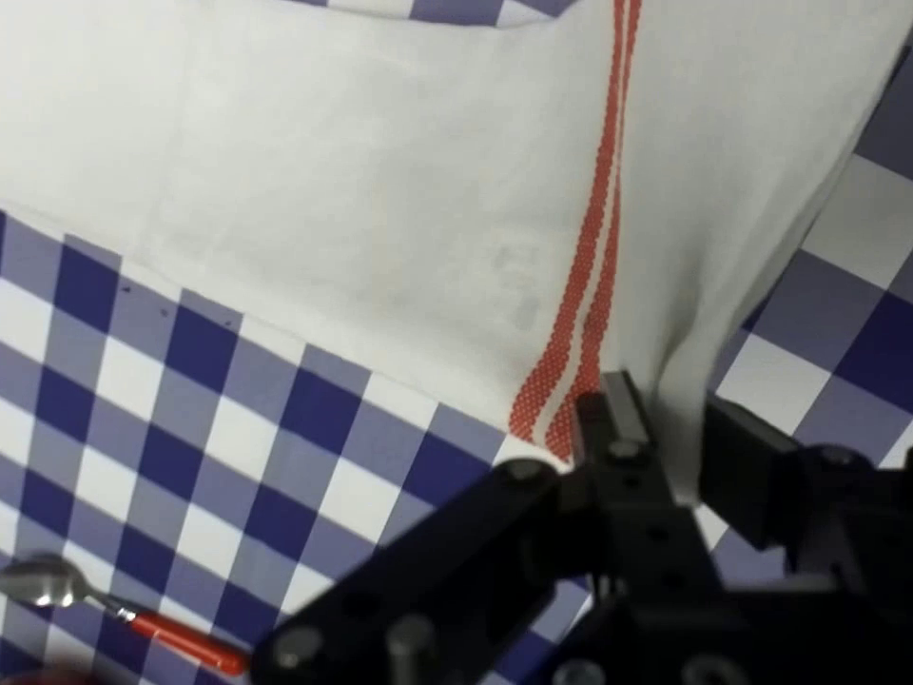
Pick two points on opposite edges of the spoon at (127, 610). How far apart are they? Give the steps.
Real size ≈ 17.9 cm
Edge pixels: (5, 567), (236, 648)
Apparent size = √((236 − 5)² + (648 − 567)²) = 245 px
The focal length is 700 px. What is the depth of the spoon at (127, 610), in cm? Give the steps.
Distance = focal length × real size / apparent size = 700 × 17.9 / 245 = 51.1 cm
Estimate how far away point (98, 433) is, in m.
0.46
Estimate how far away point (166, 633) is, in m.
0.50
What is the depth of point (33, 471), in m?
0.49
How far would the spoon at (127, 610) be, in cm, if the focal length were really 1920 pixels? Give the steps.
Distance = focal length × real size / apparent size = 1920 × 17.9 / 245 = 140.3 cm
